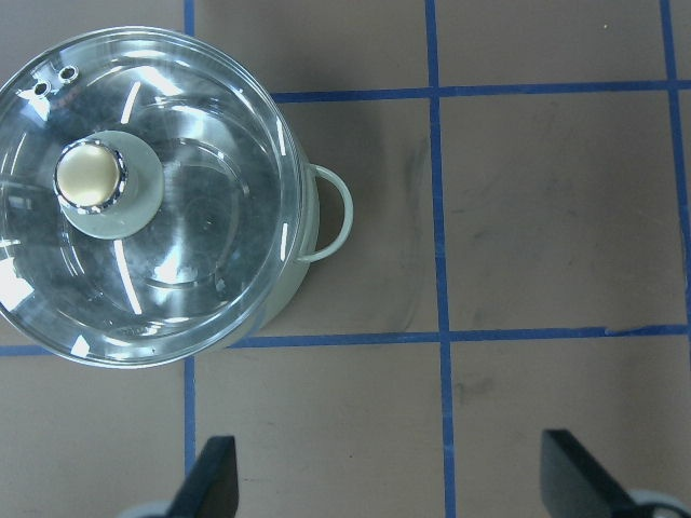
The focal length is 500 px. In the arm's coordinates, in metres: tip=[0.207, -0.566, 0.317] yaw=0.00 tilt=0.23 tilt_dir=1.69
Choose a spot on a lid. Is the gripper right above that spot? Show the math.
Lid: at (152, 186)
Going straight down, the gripper lands at: (372, 364)
Error right in the picture ≈ -0.138 m
Error up in the picture ≈ 0.127 m
Picture right, in the arm's axes = (cos(yaw), sin(yaw)) = (cos(0.00), sin(0.00)) = (1.000, 0.000)
Picture up, in the arm's axes = (-sin(yaw), cos(yaw)) = (0.000, 1.000)
Move = error right × picture right + error up × picture up = -0.138 × (1.000, 0.000) + 0.127 × (0.000, 1.000) = (-0.138, 0.127) m
Target = tip + move = (0.207, -0.566) + (-0.138, 0.127) = (0.069, -0.439) m
Distance to move = √((-0.138)² + 0.127²) = 0.188 m
Lined up (within 0.02 m)? 0.188 ≥ 0.02, so no
